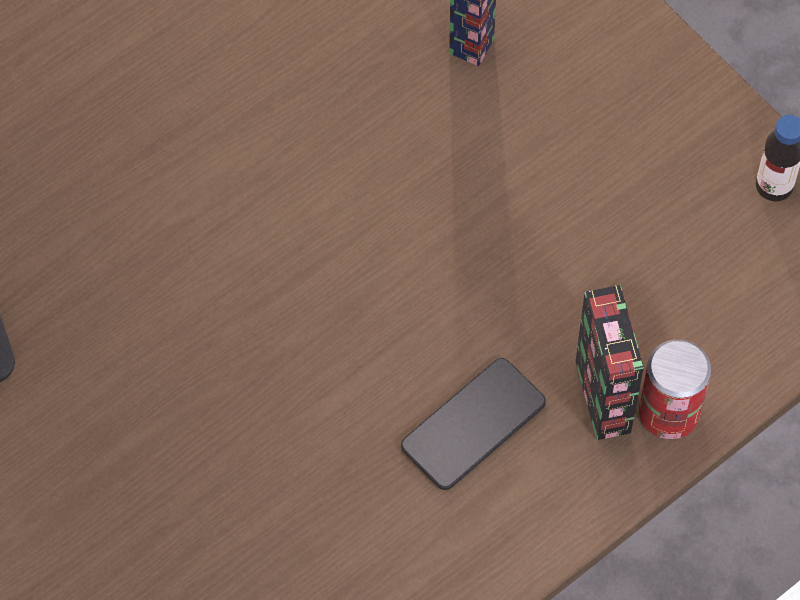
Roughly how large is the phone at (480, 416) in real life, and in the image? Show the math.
Actual span ≈ 15.5 cm
Edge pixels: (420, 469), (525, 378)
Span in the image = √((525 − 420)² + (469 − 378)²) = 139 px
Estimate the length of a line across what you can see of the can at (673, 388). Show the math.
Actual span ≈ 6.3 cm
Edge pixels: (644, 383), (704, 395)
Span in the image = √((704 − 644)² + (395 − 383)²) = 61 px
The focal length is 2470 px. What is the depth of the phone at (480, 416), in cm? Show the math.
Distance = focal length × actual span ÷ span in the image = 2470 × 15.5 ÷ 139 = 275.4 cm
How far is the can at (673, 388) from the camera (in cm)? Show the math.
Distance = focal length × actual span ÷ span in the image = 2470 × 6.3 ÷ 61 = 255.1 cm
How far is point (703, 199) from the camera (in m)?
2.780
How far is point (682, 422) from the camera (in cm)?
261.1
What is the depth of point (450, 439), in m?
2.649
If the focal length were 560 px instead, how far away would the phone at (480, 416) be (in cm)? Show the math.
Distance = focal length × actual span ÷ span in the image = 560 × 15.5 ÷ 139 = 62.4 cm
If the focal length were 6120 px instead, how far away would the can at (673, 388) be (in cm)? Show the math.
Distance = focal length × actual span ÷ span in the image = 6120 × 6.3 ÷ 61 = 632.1 cm
